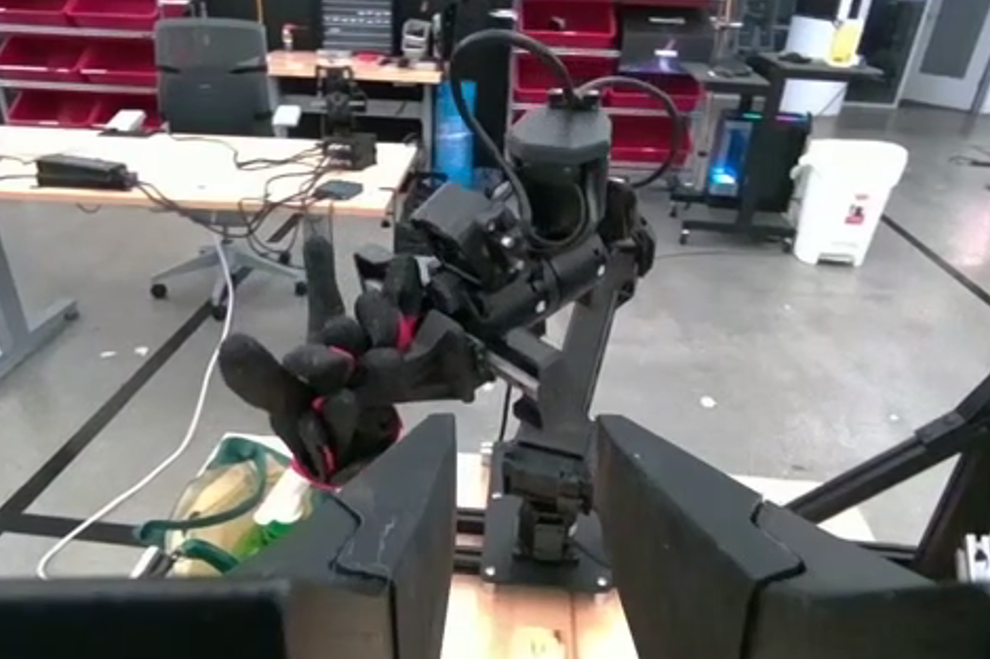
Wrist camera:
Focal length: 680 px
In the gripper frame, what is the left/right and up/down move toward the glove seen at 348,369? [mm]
Left: 75 mm, down: 90 mm
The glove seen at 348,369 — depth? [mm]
371 mm
